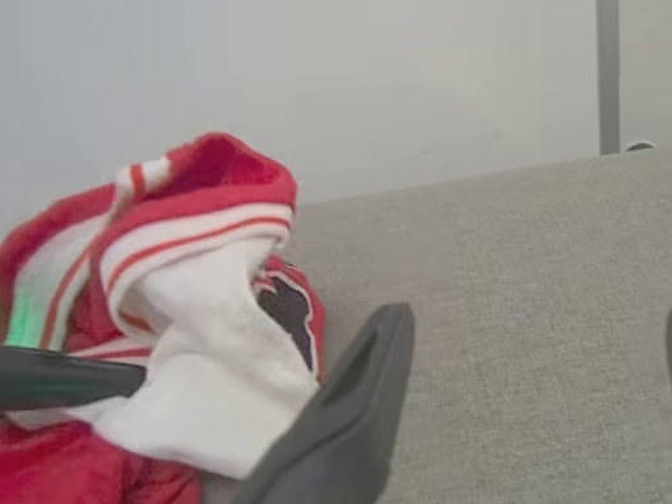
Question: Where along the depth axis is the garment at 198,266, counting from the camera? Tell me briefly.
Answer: Maybe 20.6 centimetres.

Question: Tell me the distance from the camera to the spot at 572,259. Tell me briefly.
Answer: 29.6 centimetres or so.

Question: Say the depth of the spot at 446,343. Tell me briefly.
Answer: 27.0 centimetres.

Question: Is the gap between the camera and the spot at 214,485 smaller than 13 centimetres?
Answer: nope

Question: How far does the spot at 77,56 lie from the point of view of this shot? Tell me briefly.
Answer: The camera is 56.3 centimetres from the spot at 77,56.

